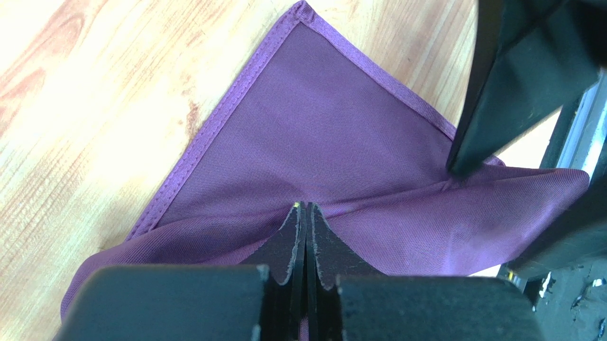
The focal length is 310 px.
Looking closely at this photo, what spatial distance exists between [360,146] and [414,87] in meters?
0.053

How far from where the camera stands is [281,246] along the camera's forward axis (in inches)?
3.63

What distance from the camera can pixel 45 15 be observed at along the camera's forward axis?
12.5cm

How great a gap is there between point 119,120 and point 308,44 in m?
0.098

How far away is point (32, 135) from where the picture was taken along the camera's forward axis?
0.398 feet

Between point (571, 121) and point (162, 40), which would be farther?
point (571, 121)

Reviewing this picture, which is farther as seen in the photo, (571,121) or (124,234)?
(571,121)

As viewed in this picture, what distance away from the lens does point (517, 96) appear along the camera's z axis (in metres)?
0.136

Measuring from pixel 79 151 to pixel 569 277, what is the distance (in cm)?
30.5

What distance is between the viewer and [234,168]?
145mm

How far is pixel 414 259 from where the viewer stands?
143 millimetres

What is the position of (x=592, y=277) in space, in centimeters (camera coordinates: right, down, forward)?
(20.7, 7.6, 22.2)

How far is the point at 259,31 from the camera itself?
154 millimetres

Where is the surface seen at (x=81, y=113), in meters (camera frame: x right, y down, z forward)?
(-0.095, -0.025, 0.127)

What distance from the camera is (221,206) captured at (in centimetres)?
14.2

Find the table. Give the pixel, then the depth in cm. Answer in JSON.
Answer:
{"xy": [86, 106], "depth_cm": 12.8}

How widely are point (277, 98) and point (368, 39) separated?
0.216 ft

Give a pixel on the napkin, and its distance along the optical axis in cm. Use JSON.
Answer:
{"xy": [335, 134], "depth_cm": 16.3}

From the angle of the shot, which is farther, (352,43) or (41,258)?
(352,43)
